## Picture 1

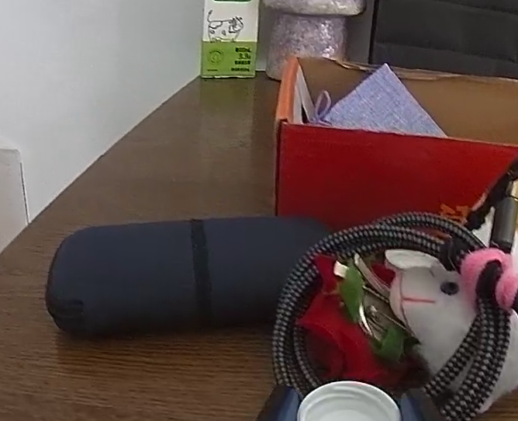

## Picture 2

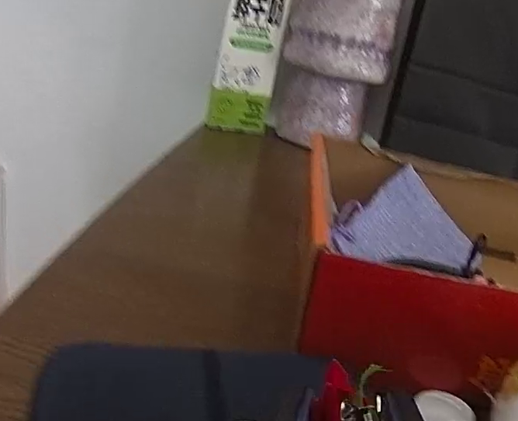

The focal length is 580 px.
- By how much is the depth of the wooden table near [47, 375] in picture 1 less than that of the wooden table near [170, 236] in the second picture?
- 18.9cm
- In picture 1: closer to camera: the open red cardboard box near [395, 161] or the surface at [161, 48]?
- The open red cardboard box near [395, 161]
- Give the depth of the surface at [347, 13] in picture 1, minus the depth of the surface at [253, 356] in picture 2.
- 45.5cm
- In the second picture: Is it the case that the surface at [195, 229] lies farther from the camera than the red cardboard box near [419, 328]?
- Yes
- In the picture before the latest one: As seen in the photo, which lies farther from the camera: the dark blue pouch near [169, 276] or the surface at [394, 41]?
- The surface at [394, 41]
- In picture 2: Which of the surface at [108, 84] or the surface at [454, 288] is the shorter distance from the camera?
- The surface at [454, 288]
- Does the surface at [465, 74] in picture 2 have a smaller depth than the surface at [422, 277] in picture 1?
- No
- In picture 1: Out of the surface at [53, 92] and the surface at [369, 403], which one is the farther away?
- The surface at [53, 92]
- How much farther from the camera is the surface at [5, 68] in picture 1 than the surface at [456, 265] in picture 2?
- 49.1cm
